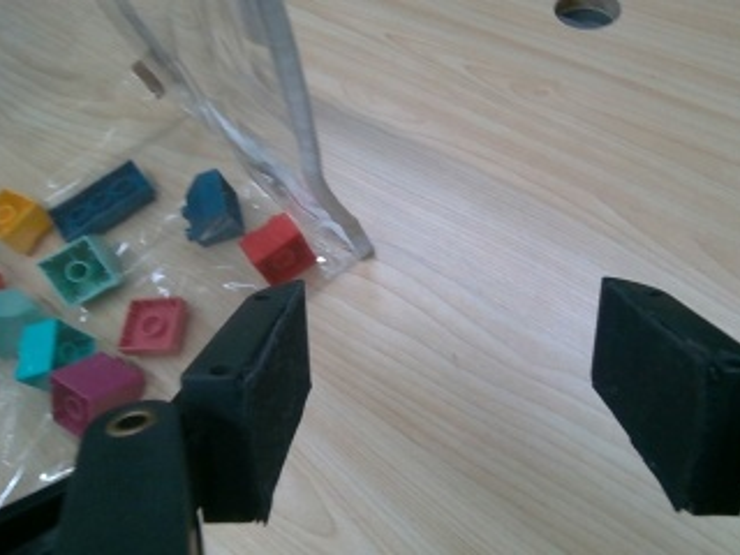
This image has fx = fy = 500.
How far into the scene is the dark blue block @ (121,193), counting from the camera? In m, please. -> 0.331 metres
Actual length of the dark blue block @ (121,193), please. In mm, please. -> 63 millimetres
